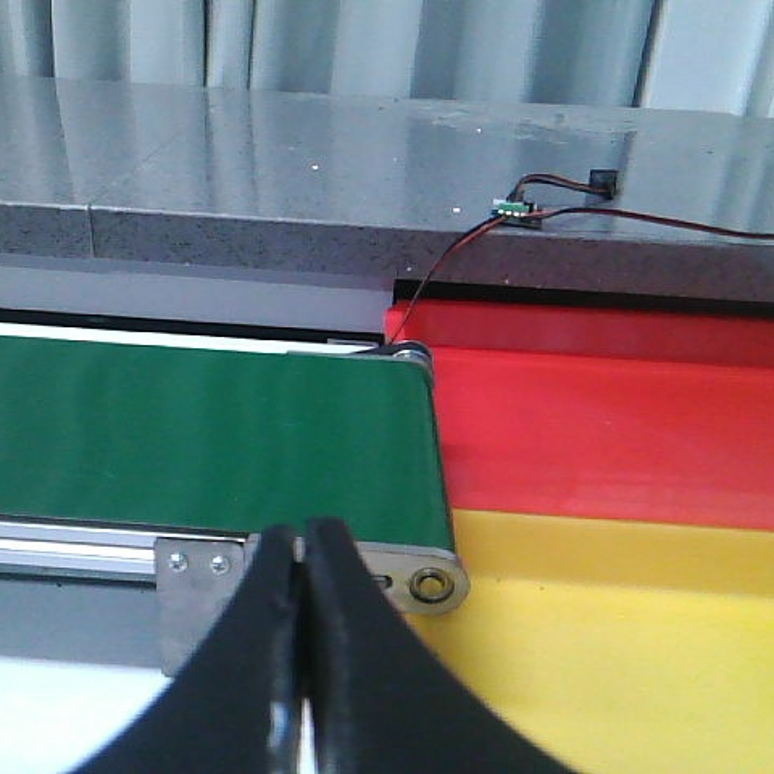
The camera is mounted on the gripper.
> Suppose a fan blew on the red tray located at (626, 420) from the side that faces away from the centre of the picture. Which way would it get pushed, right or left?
left
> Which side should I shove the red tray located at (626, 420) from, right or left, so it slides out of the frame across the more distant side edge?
right
